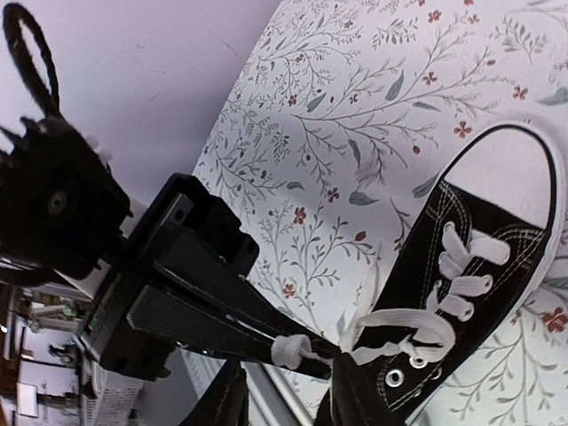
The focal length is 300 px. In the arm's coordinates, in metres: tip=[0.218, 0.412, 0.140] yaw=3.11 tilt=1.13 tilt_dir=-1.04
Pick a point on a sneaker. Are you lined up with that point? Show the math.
Sneaker: at (480, 248)
Going straight down, the gripper lands at: (293, 365)
Error right in the picture ≈ 0.050 m
Error up in the picture ≈ 0.043 m
Picture right, in the arm's axes = (cos(yaw), sin(yaw)) = (cos(3.11), sin(3.11)) = (-1.000, 0.032)
Picture up, in the arm's axes = (-sin(yaw), cos(yaw)) = (-0.032, -1.000)
Move = error right × picture right + error up × picture up = 0.050 × (-1.000, 0.032) + 0.043 × (-0.032, -1.000) = (-0.051, -0.041) m
New position = tip + move = (0.218, 0.412) + (-0.051, -0.041) = (0.167, 0.371) m
Distance to move = √((-0.051)² + (-0.041)²) = 0.065 m
Lined up (within 0.02 m)? 0.065 ≥ 0.02, so no
